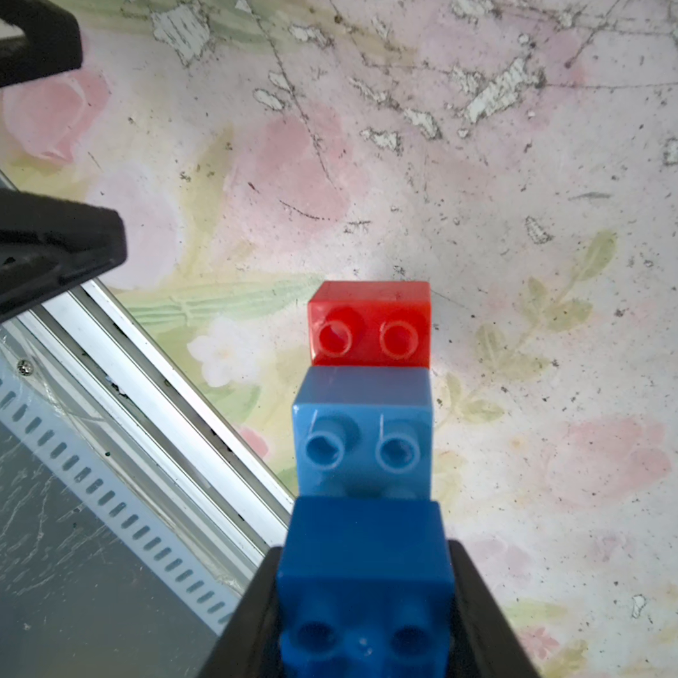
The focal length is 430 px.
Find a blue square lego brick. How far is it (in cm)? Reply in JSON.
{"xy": [361, 410], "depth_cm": 9.5}
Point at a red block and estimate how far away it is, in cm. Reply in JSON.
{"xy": [369, 320], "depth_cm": 11.1}
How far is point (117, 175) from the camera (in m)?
0.227
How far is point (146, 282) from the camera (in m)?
0.244
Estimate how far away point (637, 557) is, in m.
0.257
